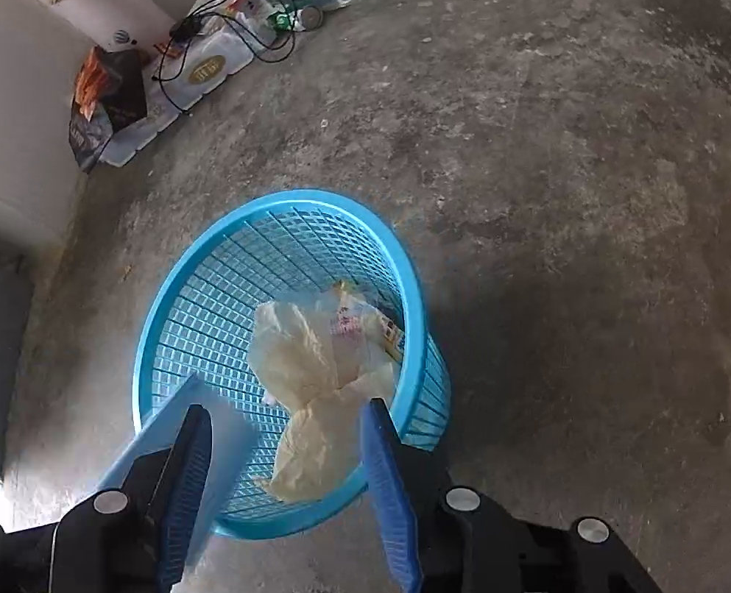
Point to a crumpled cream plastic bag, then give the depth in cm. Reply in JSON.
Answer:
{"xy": [310, 380], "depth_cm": 37.2}

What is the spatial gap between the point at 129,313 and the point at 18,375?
0.514 m

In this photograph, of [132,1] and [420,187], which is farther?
[132,1]

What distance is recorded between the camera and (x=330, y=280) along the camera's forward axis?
0.427 m

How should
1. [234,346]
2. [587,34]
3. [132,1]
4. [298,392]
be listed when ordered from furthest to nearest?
[132,1] > [587,34] > [234,346] > [298,392]

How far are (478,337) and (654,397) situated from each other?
193 millimetres

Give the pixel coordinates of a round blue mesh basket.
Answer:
(214, 291)

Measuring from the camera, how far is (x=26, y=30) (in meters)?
0.870

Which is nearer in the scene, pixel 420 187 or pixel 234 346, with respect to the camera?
pixel 234 346

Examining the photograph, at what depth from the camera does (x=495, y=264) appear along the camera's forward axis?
470 mm

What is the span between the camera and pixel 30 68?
35.28 inches

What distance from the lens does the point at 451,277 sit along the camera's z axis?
488mm

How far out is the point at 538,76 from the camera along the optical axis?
0.526 meters

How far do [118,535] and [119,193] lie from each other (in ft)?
3.422

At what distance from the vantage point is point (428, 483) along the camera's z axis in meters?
0.088

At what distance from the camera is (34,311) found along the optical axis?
951 millimetres

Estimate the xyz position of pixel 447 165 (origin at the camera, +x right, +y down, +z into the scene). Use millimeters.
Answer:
(105, -162, 543)

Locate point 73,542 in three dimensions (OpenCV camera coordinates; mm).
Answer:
(-47, 42, 56)

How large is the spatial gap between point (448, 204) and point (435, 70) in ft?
0.802
